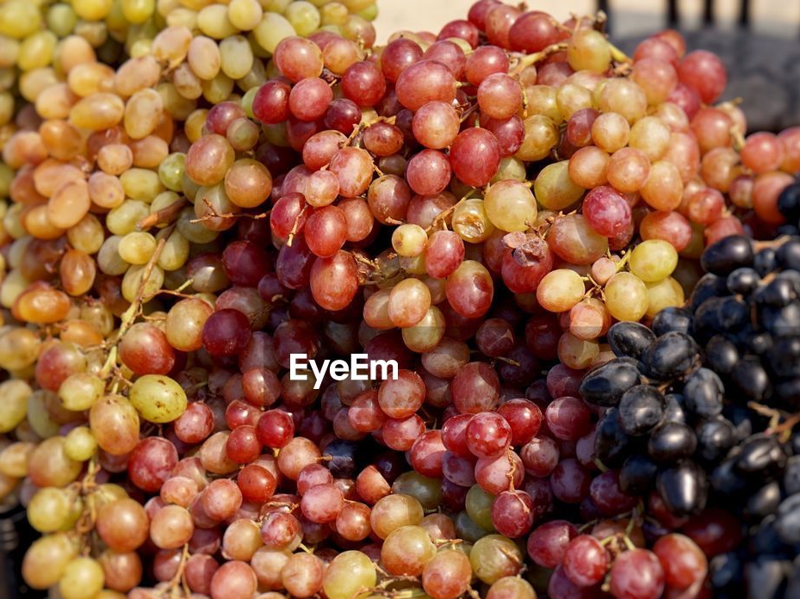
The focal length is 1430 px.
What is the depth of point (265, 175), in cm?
72.7
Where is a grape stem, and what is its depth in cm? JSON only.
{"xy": [134, 306], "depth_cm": 74.7}
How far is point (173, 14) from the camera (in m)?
0.781
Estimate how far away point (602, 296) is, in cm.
67.7
